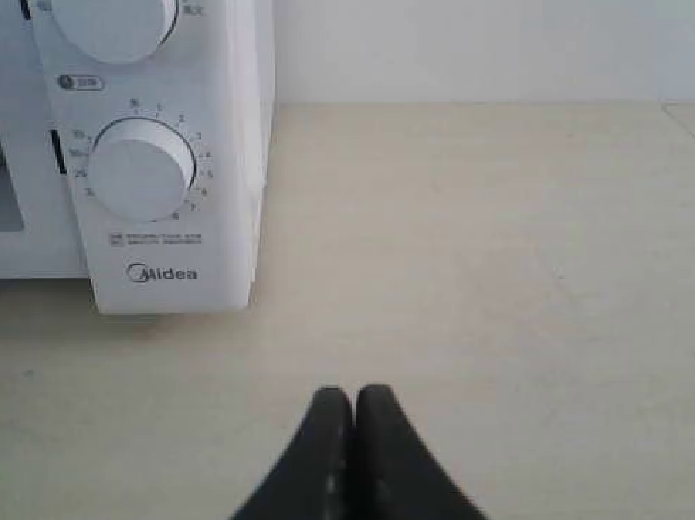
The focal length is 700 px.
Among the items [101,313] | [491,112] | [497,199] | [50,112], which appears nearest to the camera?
[50,112]

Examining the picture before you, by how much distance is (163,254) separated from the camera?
0.36 meters

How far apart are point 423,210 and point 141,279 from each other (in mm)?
232

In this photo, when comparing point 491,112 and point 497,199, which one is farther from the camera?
point 491,112

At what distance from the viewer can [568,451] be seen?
0.34m

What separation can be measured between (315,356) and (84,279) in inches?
6.41

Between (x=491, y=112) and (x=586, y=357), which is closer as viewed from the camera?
(x=586, y=357)

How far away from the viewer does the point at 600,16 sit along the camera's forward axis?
25.11 inches

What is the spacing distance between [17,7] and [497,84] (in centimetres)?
46.3

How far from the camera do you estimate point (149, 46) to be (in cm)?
28.7

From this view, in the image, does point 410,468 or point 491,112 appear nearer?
point 410,468

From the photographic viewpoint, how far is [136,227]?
0.35 metres

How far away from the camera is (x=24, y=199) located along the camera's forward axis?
1.253 feet

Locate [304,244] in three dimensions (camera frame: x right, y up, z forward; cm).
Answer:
(-3.0, 1.1, 48.6)

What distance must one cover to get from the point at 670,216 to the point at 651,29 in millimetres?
220

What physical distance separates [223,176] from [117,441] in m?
0.14

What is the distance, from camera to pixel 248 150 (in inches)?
14.80

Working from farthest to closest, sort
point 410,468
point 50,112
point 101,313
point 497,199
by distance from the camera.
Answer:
point 497,199
point 101,313
point 50,112
point 410,468

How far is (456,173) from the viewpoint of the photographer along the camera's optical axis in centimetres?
57.8

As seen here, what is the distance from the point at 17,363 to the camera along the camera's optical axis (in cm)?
38.6

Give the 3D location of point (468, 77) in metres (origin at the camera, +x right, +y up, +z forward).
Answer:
(0.116, 0.176, 0.668)

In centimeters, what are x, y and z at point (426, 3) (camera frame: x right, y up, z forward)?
(7.0, 23.0, 62.4)

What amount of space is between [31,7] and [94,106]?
46 mm
